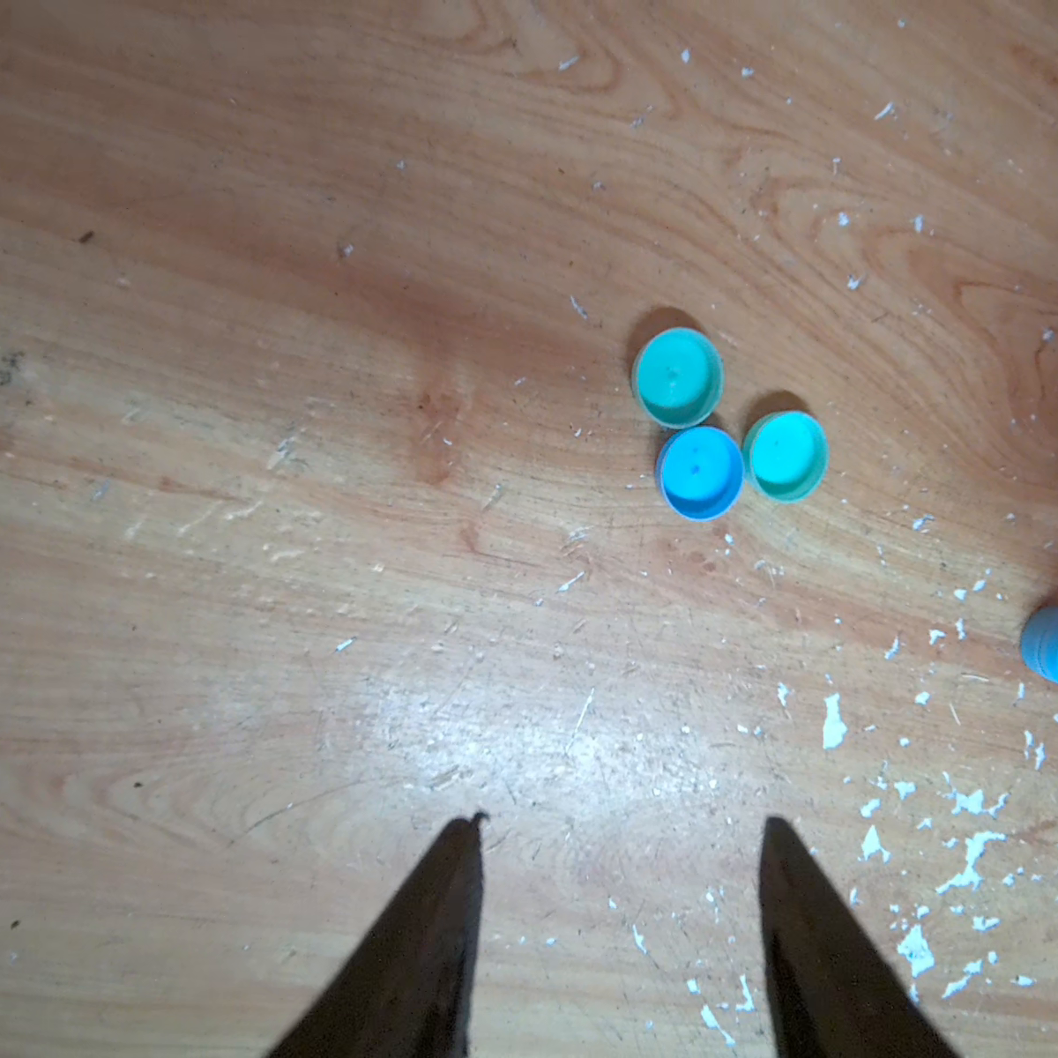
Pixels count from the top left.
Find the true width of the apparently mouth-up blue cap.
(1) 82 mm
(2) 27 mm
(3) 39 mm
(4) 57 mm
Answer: (2) 27 mm
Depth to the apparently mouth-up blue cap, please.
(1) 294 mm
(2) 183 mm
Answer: (2) 183 mm
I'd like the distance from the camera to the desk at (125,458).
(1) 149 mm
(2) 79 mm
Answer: (1) 149 mm
